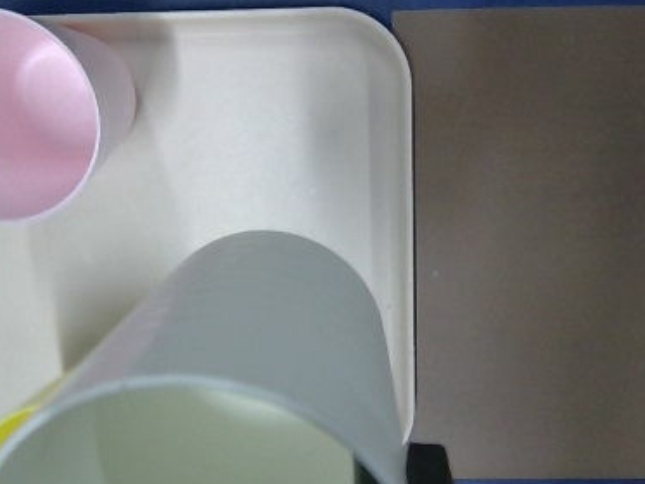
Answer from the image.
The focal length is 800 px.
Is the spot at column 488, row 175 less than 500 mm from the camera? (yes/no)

yes

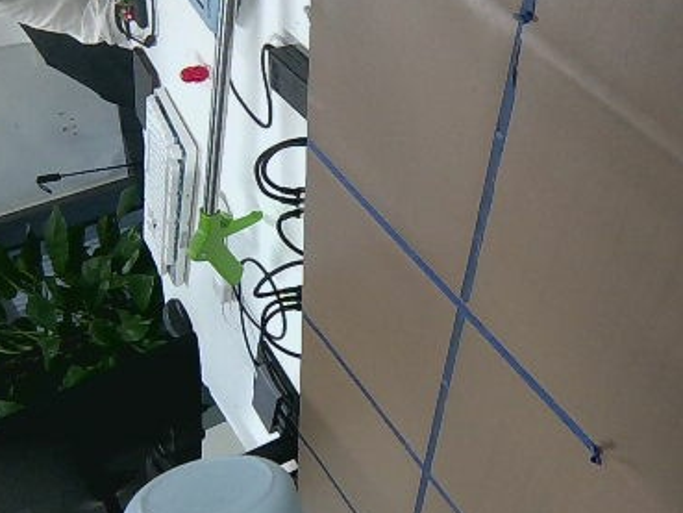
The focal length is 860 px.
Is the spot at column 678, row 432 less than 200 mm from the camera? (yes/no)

no

